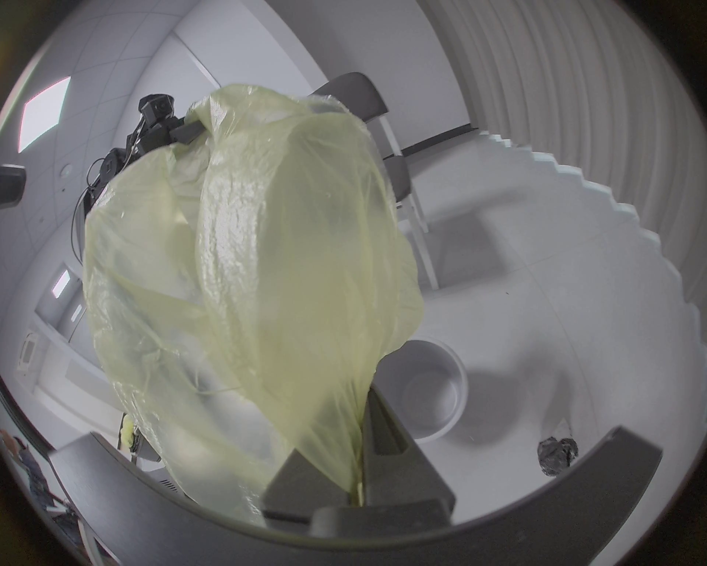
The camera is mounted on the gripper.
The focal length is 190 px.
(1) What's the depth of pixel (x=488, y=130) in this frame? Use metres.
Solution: 1.252m
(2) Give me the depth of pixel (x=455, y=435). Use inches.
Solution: 15.9in
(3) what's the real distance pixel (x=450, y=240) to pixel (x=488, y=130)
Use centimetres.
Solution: 153.7cm
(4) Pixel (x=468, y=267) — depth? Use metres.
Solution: 0.703m
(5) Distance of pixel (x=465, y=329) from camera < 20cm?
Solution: no
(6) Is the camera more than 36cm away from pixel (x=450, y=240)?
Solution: yes
